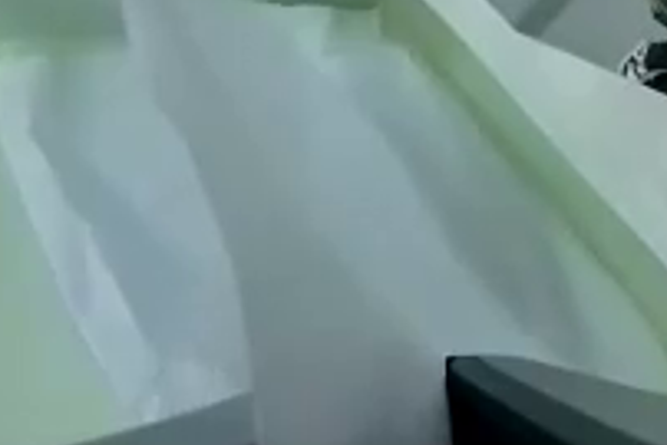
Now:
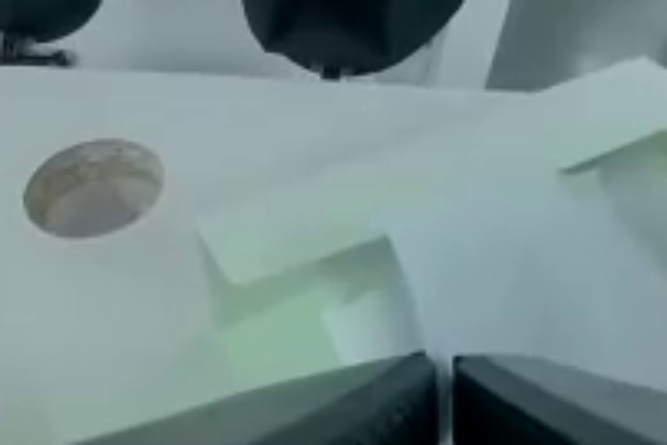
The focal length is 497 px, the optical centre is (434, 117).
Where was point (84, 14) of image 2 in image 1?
out of view
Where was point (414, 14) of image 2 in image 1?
out of view
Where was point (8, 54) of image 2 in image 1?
out of view
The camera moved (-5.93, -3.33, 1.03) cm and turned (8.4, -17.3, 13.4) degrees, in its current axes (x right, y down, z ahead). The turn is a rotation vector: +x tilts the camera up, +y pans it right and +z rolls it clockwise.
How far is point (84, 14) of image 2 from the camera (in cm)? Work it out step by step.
In image 1: out of view, so can't triangulate
Estimated depth: about 29.6 cm
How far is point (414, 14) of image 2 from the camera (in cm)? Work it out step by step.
In image 1: out of view, so can't triangulate
Estimated depth: about 29.3 cm
